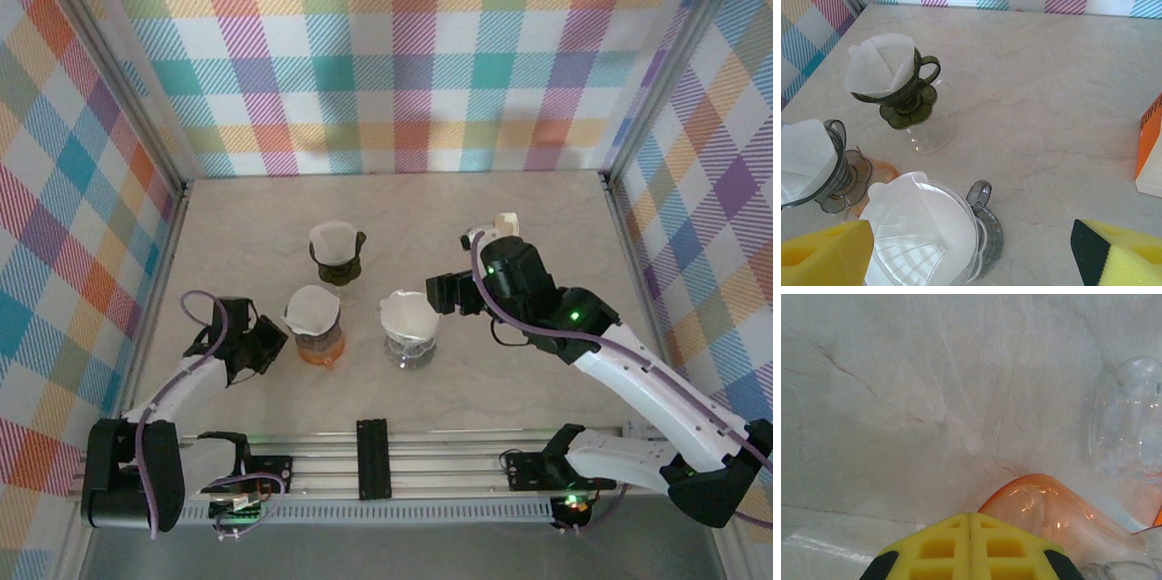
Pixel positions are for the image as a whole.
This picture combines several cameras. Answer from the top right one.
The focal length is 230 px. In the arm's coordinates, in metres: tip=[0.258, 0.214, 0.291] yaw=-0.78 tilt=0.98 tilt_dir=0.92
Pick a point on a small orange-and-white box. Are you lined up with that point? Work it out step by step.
Small orange-and-white box: at (1150, 149)
Going straight down, the gripper lands at: (1009, 262)
Error right in the image ≈ 0.198 m
Error up in the image ≈ 0.127 m
Image right, in the arm's axes = (cos(yaw), sin(yaw)) = (cos(-0.78), sin(-0.78)) = (0.711, -0.703)
Image up, in the arm's axes = (-sin(yaw), cos(yaw)) = (0.703, 0.711)
Move = error right × image right + error up × image up = 0.198 × (0.711, -0.703) + 0.127 × (0.703, 0.711) = (0.230, -0.049) m
New position = tip + move = (0.258, 0.214) + (0.230, -0.049) = (0.488, 0.165) m
Distance to move = √(0.230² + (-0.049)²) = 0.235 m
Lined up (within 0.02 m)? 0.235 ≥ 0.02, so no
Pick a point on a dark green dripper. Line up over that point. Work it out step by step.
Dark green dripper: at (906, 95)
Going straight down, the gripper lands at: (1009, 262)
Error right in the image ≈ -0.111 m
Error up in the image ≈ 0.196 m
Image right, in the arm's axes = (cos(yaw), sin(yaw)) = (cos(-0.78), sin(-0.78)) = (0.711, -0.703)
Image up, in the arm's axes = (-sin(yaw), cos(yaw)) = (0.703, 0.711)
Move = error right × image right + error up × image up = -0.111 × (0.711, -0.703) + 0.196 × (0.703, 0.711) = (0.059, 0.217) m
New position = tip + move = (0.258, 0.214) + (0.059, 0.217) = (0.317, 0.431) m
Distance to move = √(0.059² + 0.217²) = 0.225 m
Lined up before the move (within 0.02 m)? 0.225 ≥ 0.02, so no
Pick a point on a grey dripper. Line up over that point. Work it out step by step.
Grey dripper: at (838, 173)
Going straight down, the gripper lands at: (1009, 262)
Error right in the image ≈ -0.181 m
Error up in the image ≈ 0.089 m
Image right, in the arm's axes = (cos(yaw), sin(yaw)) = (cos(-0.78), sin(-0.78)) = (0.711, -0.703)
Image up, in the arm's axes = (-sin(yaw), cos(yaw)) = (0.703, 0.711)
Move = error right × image right + error up × image up = -0.181 × (0.711, -0.703) + 0.089 × (0.703, 0.711) = (-0.066, 0.191) m
New position = tip + move = (0.258, 0.214) + (-0.066, 0.191) = (0.192, 0.405) m
Distance to move = √((-0.066)² + 0.191²) = 0.202 m
Lined up before the move (within 0.02 m)? 0.202 ≥ 0.02, so no
